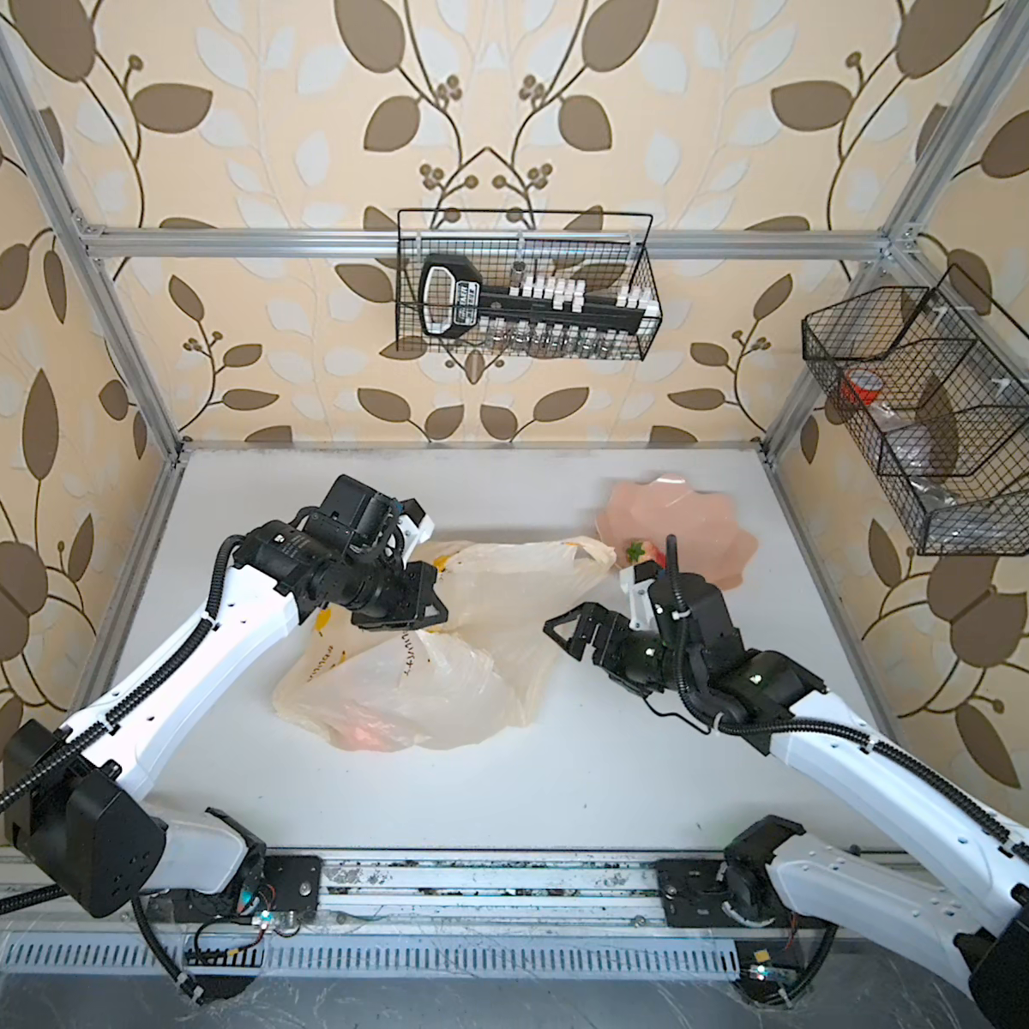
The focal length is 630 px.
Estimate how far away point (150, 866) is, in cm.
45.6
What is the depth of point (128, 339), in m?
1.061
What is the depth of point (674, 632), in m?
0.619
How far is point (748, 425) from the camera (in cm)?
122.7
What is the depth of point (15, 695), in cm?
82.8
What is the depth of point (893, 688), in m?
0.956
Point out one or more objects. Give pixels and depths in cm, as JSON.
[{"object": "black white tool set", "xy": [508, 313], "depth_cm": 85.4}]
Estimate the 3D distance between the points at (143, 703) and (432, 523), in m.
0.376
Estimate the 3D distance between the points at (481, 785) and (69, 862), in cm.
53.8
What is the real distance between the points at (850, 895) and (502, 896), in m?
0.377
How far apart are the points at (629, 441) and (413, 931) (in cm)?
91.9
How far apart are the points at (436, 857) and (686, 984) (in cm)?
30.5
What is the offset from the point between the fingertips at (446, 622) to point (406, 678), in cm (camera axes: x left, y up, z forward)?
4.7, -6.6, 0.1
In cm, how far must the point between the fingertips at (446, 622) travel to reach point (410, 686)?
8.8
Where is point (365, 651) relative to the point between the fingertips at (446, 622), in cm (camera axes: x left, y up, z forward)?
9.8, -4.0, 2.8
